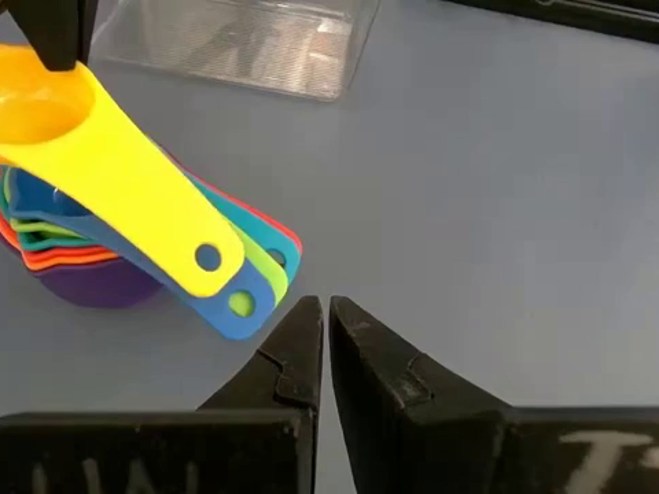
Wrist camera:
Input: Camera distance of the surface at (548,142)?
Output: 350 millimeters
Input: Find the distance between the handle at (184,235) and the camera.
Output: 163 millimeters
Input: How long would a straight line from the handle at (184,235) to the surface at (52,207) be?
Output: 67 millimeters
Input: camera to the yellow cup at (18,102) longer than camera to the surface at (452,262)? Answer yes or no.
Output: No
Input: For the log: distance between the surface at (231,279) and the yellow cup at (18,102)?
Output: 104 millimeters
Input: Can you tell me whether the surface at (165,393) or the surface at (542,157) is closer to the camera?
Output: The surface at (165,393)
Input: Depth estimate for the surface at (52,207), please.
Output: 180 millimeters
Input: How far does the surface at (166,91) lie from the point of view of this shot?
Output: 319 millimeters
